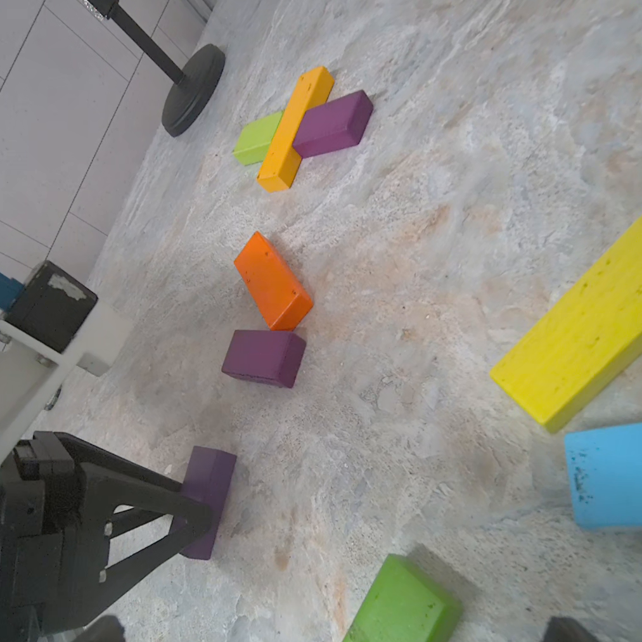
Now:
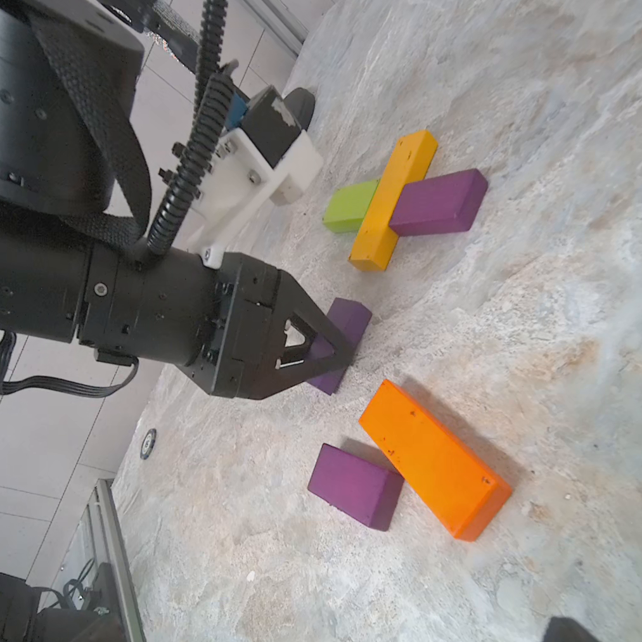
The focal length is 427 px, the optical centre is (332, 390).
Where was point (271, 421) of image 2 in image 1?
[186, 336]
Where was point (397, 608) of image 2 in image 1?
[301, 441]
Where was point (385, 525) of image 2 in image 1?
[290, 382]
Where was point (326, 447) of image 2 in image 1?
[237, 333]
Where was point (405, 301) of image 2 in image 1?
[307, 208]
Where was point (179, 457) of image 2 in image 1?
[89, 396]
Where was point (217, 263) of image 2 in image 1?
moved
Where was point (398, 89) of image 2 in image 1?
[301, 40]
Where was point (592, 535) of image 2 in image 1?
[443, 337]
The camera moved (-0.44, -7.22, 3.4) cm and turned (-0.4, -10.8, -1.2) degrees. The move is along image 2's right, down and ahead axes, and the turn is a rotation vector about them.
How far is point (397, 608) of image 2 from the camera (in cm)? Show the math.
In image 1: (301, 441)
Lens distortion: small, but non-square pixels can throw off triangulation
Depth ≈ 20.6 cm
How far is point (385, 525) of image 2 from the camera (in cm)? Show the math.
In image 1: (290, 382)
Lens distortion: small, but non-square pixels can throw off triangulation
Depth ≈ 22.4 cm
